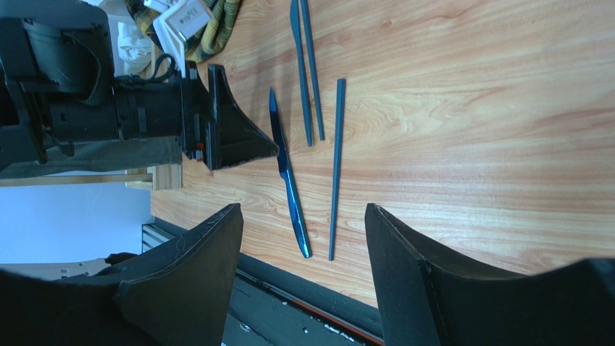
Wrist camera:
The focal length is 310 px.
Please say distance from gripper finger tip until the blue knife at <285, 167>. Measure in centimetres. No need to be exact. Reply in plain English.
=> I estimate 23 cm.
Give the along-axis distance from the fingertip plane to the thin dark grey stick at <340, 106>. Measure in centimetres. No need to be exact. Reply in plain English.
=> Approximately 17 cm.
Determine whether the gripper is lined up with the thin dark grey stick at <340, 106> to a tolerance of 3 cm. True or false?
=> False
